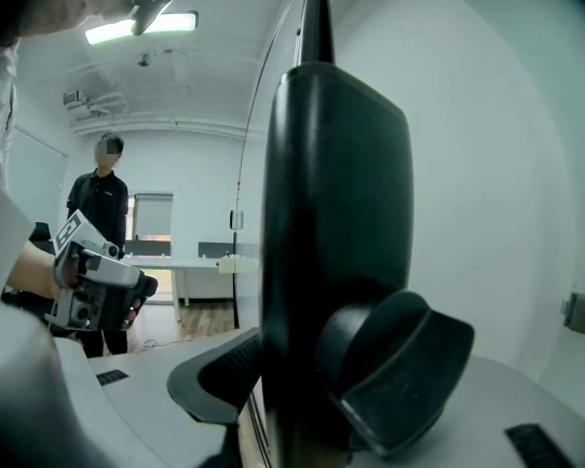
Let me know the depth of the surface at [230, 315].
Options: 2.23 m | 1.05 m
2.23 m
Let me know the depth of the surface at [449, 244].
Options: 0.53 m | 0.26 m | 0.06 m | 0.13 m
0.26 m
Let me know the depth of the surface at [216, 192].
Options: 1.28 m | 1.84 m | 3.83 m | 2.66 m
2.66 m
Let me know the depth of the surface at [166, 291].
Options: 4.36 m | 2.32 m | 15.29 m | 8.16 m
2.32 m
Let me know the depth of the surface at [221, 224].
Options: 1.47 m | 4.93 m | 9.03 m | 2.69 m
2.69 m
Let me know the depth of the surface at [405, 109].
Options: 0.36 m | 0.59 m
0.36 m
